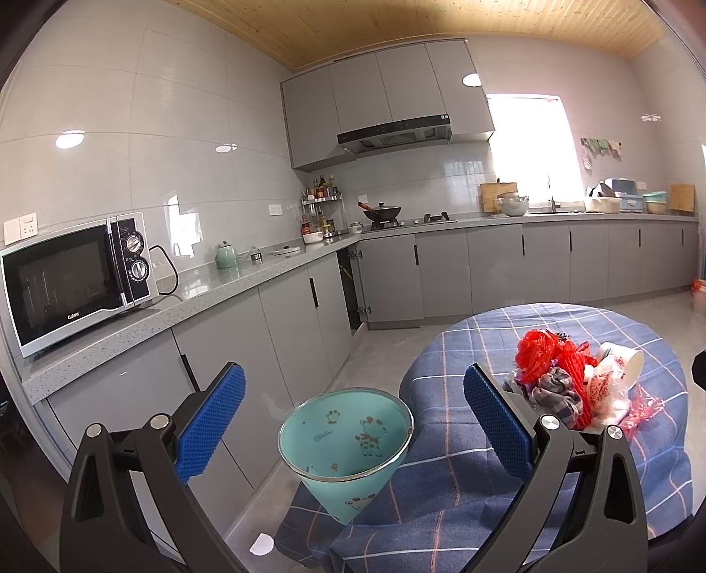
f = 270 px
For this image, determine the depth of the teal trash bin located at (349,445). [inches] Approx. 19.7 inches.
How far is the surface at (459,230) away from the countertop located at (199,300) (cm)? Approx. 168.6 centimetres.
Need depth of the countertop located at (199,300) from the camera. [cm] Approx. 63.7 centimetres.
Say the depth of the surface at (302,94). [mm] Approx. 2001 millimetres.
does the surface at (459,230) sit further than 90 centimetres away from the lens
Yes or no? Yes.
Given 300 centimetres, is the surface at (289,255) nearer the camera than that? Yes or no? Yes.
